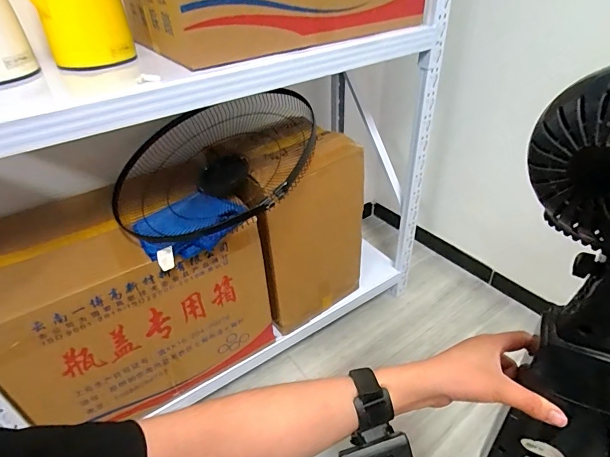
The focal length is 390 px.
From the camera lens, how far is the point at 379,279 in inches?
53.17

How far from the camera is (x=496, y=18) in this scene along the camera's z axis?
45.99 inches

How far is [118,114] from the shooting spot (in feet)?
1.974

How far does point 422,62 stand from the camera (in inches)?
38.18

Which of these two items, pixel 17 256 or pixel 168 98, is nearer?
pixel 168 98

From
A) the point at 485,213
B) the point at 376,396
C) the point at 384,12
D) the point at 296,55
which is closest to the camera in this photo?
the point at 376,396

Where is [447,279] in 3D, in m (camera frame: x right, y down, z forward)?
(0.564, 0.203, 1.551)

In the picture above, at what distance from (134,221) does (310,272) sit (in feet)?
1.541

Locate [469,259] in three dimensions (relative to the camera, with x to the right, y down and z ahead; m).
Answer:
(0.645, 0.121, 1.547)

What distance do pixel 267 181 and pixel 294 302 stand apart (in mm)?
408

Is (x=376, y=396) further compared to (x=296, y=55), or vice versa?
(x=296, y=55)

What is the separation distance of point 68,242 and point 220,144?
1.404 feet

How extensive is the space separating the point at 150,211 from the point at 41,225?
331 mm

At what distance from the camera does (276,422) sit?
341 mm

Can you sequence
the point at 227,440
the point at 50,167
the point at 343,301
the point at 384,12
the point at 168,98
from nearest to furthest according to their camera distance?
1. the point at 227,440
2. the point at 168,98
3. the point at 384,12
4. the point at 50,167
5. the point at 343,301

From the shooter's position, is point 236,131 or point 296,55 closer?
point 296,55

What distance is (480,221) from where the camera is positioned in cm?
149.4

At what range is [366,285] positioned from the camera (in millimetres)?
1324

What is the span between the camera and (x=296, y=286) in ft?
3.510

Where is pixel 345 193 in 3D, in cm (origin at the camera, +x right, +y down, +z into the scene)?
(10.5, -9.0, 101.6)

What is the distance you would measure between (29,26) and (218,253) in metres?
0.578

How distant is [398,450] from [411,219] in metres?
0.969

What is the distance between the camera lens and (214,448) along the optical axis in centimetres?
31.9
